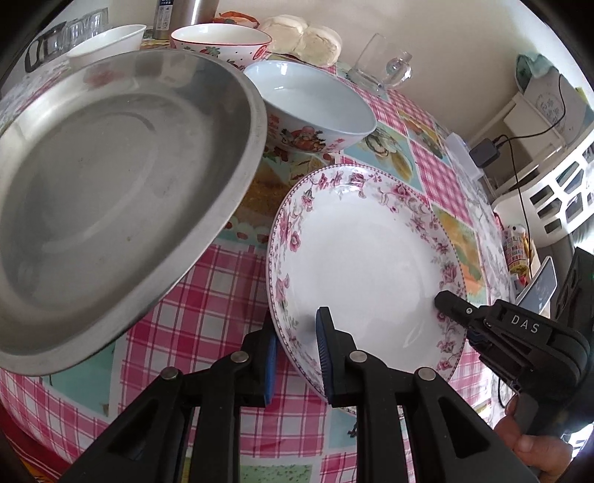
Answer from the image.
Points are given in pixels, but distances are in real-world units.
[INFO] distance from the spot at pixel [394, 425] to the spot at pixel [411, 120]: 0.467m
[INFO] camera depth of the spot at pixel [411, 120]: 0.341m
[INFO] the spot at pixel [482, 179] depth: 0.416m
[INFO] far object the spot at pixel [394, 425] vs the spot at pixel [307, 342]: the spot at pixel [307, 342]
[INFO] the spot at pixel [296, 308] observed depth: 0.128m
